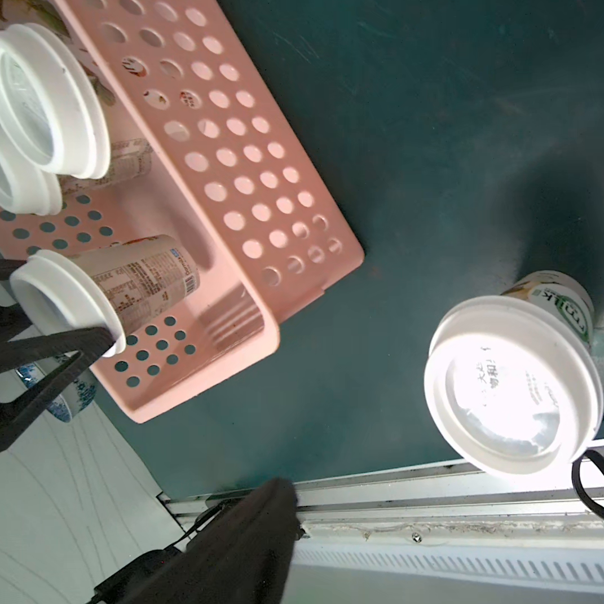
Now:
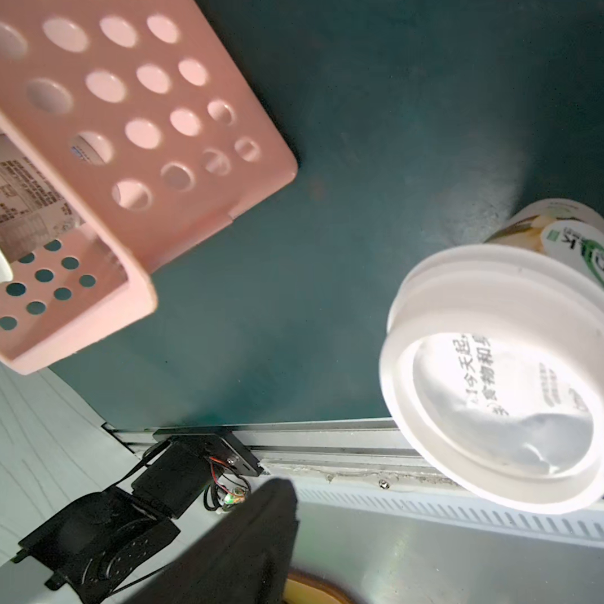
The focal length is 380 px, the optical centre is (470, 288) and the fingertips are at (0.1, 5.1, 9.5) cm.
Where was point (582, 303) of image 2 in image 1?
[543, 326]
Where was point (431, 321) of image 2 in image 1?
[456, 341]
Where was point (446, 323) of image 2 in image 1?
[465, 342]
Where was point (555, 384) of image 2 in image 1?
[536, 385]
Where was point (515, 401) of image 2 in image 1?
[512, 400]
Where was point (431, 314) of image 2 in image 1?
[456, 337]
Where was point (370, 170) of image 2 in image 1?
[415, 256]
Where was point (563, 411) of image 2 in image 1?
[546, 410]
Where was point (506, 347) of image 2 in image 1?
[503, 361]
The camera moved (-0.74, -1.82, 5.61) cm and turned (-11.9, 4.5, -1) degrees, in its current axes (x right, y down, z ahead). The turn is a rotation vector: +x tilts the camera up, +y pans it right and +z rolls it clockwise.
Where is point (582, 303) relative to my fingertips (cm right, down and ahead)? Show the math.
In image 1: (543, 326)
Lens distortion: small
Without the rotation = (543, 326) rotated by (11.9, -4.5, 1) degrees = (512, 248)
Shift in x = 512 - 582 = -70 px
Pixels from centre = 512 - 470 = 42 px
Depth = (focal length × move right - pixels from centre × move ahead) / shift = (380 × (-0.74) - 42 × 5.61) / (-70) = (-281.2 - 235.62) / (-70) = -516.82 / (-70) = 7.4 cm
Right of the camera = (x - centre x) × depth / focal length = (582 - 470) × 7.4 / 380 = 2.2 cm
Down from the camera = (y - centre y) × depth / focal length = (303 - 288) × 7.4 / 380 = 0.3 cm
From the fingertips = (right, down, depth) - fingertips = (2.2, 0.3, 7.4) - (0.1, 5.1, 9.5) = (2.1, -4.8, -2.1) cm
Would closing now pinch that exact spot? no
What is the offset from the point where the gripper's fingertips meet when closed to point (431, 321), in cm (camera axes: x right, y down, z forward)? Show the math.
In image 1: (456, 341)
Lens distortion: small
Without the rotation = (456, 341) rotated by (11.9, -4.5, 1) degrees = (426, 261)
Shift in y = 261 - 321 = -60 px
Pixels from centre = 261 - 288 = -27 px
Depth = (focal length × move down - pixels from centre × move ahead) / shift = (380 × (-1.82) - (-27) × 5.61) / (-60) = (-691.6 - (-151.47)) / (-60) = -540.13 / (-60) = 9.0 cm
Right of the camera = (x - centre x) × depth / focal length = (431 - 470) × 9.0 / 380 = -0.9 cm
Down from the camera = (y - centre y) × depth / focal length = (321 - 288) × 9.0 / 380 = 0.8 cm
From the fingertips = (right, down, depth) - fingertips = (-0.9, 0.8, 9.0) - (0.1, 5.1, 9.5) = (-1.0, -4.3, -0.5) cm
Would closing now pinch that exact spot? no
